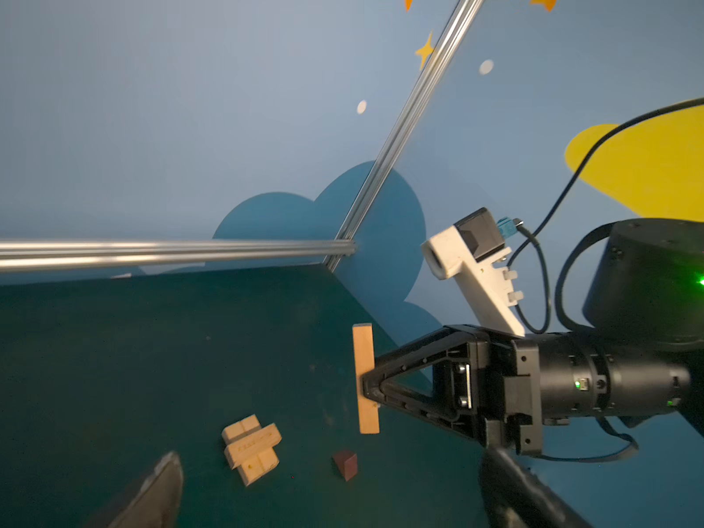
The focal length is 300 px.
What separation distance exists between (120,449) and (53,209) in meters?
0.32

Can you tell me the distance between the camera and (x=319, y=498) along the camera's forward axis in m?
0.39

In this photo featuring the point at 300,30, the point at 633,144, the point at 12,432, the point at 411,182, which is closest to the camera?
the point at 12,432

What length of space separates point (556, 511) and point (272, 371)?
50.4 centimetres

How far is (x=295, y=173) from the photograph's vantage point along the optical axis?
2.170 feet

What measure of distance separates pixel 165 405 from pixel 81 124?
35.9cm

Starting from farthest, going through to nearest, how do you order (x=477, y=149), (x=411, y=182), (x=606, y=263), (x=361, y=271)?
(x=361, y=271) → (x=411, y=182) → (x=477, y=149) → (x=606, y=263)

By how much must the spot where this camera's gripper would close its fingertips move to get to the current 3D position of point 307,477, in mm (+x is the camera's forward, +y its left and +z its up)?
(314, 58, -232)

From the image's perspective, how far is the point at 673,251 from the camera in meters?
0.17

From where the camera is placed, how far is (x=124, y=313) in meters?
0.45

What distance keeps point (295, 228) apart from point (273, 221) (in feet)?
0.27

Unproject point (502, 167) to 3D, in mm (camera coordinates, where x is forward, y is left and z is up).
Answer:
(674, -314, 184)

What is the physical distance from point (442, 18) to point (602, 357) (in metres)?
0.71

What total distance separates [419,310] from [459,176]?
32.8 centimetres

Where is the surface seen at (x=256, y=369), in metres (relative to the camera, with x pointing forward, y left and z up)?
(0.496, 0.170, -0.175)

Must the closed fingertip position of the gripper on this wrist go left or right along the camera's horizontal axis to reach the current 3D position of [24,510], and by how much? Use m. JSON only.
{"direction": "left", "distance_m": 0.306}

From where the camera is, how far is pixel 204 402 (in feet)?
1.33

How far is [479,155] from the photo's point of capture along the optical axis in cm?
69.7

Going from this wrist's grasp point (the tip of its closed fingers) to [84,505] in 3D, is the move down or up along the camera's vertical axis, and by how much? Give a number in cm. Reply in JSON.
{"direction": "down", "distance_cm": 17.0}

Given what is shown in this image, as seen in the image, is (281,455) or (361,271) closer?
(281,455)

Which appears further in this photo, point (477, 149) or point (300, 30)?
point (477, 149)

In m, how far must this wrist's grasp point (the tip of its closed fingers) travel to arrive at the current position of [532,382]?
0.15

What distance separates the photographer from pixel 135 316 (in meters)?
0.45

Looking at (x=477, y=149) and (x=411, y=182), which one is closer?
(x=477, y=149)

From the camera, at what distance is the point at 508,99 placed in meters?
0.66

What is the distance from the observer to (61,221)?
1.319 ft

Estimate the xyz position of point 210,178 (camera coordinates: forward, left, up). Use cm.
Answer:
(53.0, 25.8, 14.1)
